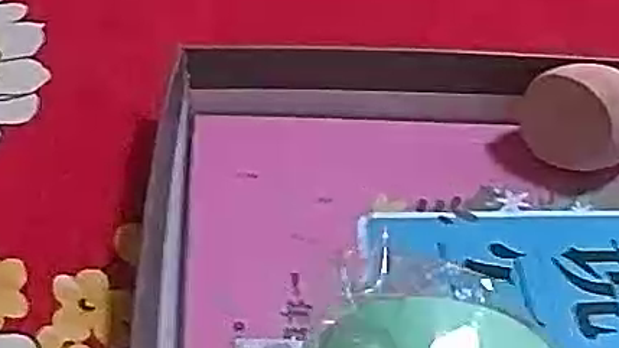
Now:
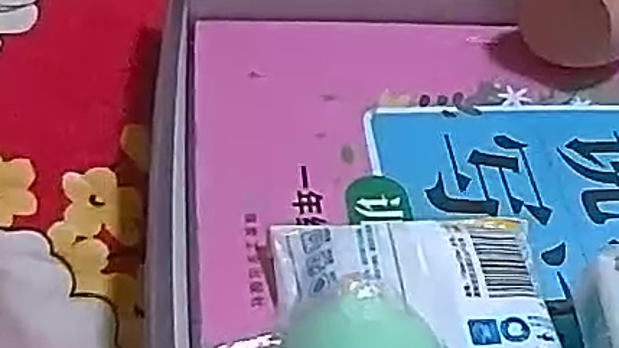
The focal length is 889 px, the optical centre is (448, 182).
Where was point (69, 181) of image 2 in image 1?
[61, 283]
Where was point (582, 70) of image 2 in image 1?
[583, 173]
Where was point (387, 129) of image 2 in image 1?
[381, 235]
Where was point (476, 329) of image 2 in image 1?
out of view
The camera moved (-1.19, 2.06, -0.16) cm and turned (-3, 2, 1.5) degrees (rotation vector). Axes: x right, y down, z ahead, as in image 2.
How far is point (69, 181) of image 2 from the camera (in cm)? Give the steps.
Same point in image 1: (61, 283)
Lens distortion: too large to triangulate
Depth: about 24.1 cm
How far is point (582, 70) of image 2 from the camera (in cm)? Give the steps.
Same point in image 1: (583, 173)
Lens distortion: small
With the camera's turn undone = (583, 173) rotated by (3, -2, -1.5) degrees = (551, 123)
Parallax in y = 123 - 70 = 53 px
Pixels from centre = 123 - 182 = -59 px
Depth = (focal length * move down - pixels from centre * move ahead) / parallax = (889 * 2.06 - (-59) * (-0.16)) / 53 = (1831.34 - 9.44) / 53 = 1821.9 / 53 = 34.4 cm
